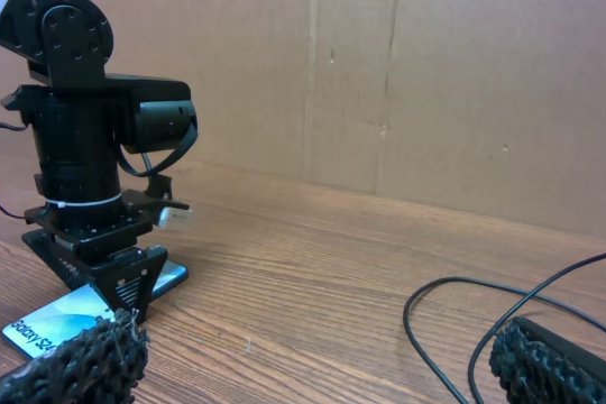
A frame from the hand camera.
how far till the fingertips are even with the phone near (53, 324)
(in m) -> 0.172m
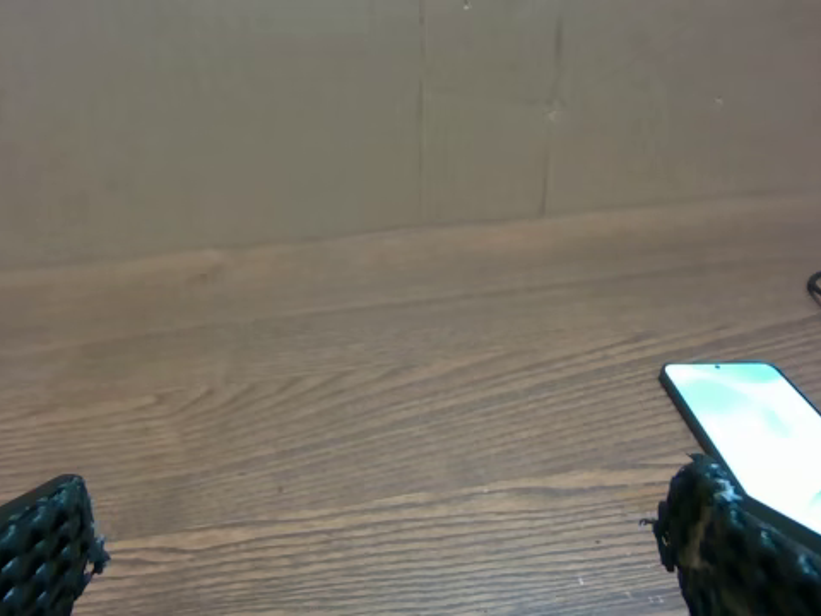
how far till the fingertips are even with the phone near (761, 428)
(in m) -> 0.189m
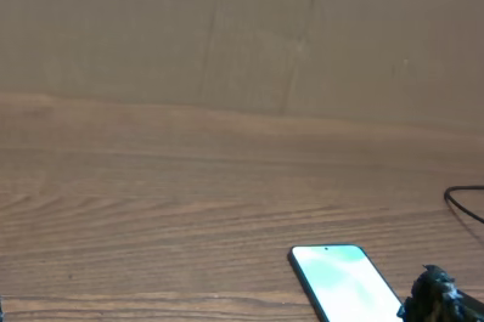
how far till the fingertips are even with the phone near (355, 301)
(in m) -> 0.167m
